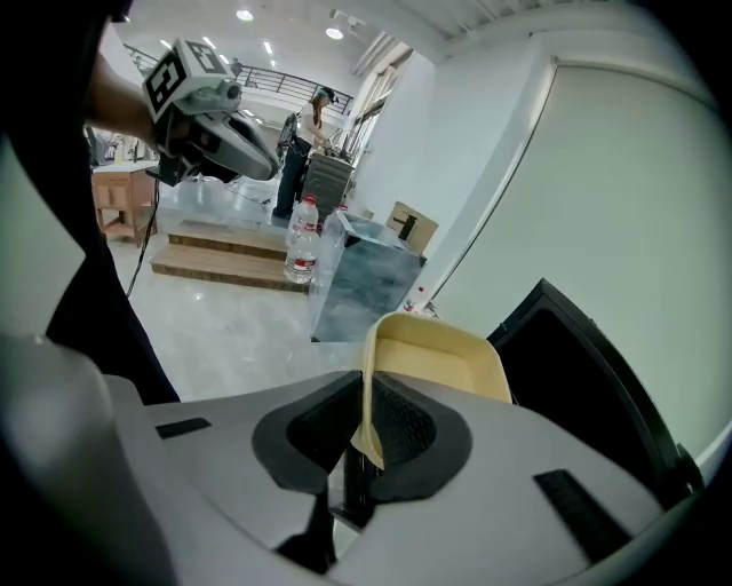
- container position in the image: 439,355
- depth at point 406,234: 113.9 cm
